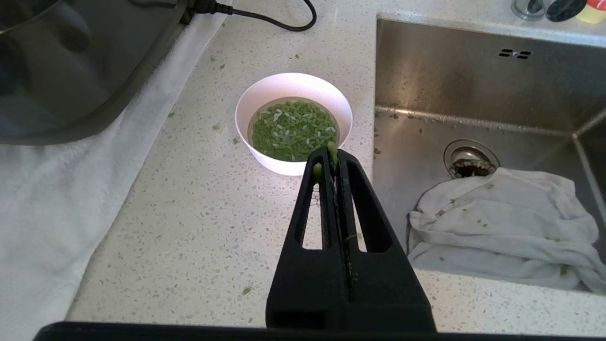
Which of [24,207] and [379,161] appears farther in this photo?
[379,161]

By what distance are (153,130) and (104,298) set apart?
7.31 inches

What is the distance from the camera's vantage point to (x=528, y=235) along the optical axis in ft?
1.64

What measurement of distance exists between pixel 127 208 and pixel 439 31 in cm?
50.1

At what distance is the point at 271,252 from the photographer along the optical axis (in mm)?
301

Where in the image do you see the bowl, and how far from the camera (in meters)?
[293,123], 0.324 meters

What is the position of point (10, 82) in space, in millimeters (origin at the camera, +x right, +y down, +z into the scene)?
(-193, -58, 195)

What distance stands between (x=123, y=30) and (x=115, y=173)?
0.15 m

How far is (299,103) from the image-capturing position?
0.33 meters

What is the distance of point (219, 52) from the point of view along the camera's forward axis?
0.42 metres

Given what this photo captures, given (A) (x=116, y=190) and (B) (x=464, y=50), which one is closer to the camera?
(A) (x=116, y=190)

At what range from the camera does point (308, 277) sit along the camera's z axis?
0.241 ft

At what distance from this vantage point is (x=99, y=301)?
0.28 meters

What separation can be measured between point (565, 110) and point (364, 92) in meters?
0.46

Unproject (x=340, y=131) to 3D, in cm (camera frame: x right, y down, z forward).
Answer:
(3.7, -4.1, 31.6)

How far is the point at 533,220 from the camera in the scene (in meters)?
0.52

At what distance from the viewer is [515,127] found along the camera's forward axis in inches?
24.17

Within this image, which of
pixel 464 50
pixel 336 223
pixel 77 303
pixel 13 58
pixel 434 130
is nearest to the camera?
pixel 336 223
